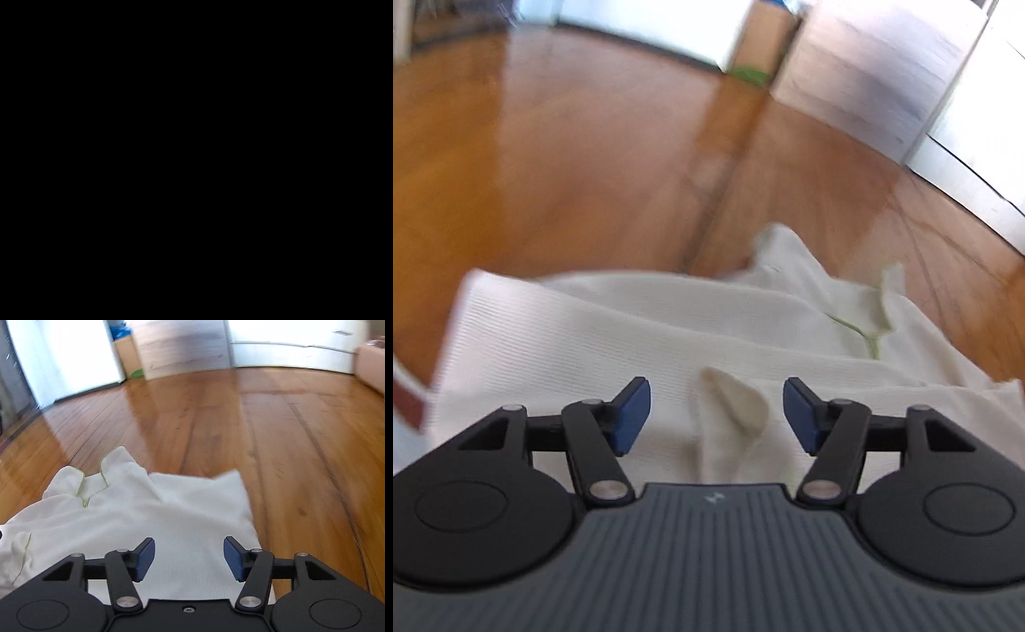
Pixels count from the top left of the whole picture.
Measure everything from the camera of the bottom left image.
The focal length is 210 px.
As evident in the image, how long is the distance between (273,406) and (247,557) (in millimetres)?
467

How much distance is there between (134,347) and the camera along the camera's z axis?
2.903 feet

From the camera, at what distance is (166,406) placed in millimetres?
526

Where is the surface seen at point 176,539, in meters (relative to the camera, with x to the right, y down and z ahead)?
(-0.018, 0.074, 0.232)

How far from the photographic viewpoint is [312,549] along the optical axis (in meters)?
0.209

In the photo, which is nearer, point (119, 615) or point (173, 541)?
point (119, 615)

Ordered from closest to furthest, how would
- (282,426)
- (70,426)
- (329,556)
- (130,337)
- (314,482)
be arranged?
(329,556), (314,482), (282,426), (70,426), (130,337)

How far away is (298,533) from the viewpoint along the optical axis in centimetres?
23.0

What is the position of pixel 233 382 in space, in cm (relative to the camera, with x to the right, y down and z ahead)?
(13.1, -30.2, 60.5)

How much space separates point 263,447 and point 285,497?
116 millimetres

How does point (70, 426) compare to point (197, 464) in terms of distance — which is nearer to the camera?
point (197, 464)

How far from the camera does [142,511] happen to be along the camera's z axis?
0.870 feet

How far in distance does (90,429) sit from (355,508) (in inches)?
24.37

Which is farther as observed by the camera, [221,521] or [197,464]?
[197,464]

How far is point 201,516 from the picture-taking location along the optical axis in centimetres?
25.0

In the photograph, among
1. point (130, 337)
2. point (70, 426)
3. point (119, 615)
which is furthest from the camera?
point (130, 337)

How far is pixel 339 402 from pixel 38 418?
1.208 meters

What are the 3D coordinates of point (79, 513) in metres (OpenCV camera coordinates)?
(-0.174, 0.054, 0.279)

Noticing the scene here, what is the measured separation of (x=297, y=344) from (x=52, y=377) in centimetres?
143.3

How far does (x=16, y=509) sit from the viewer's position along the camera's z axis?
1.090 ft

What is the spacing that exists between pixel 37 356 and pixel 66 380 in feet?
1.057

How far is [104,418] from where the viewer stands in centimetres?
54.2

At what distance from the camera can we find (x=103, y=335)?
0.810 m
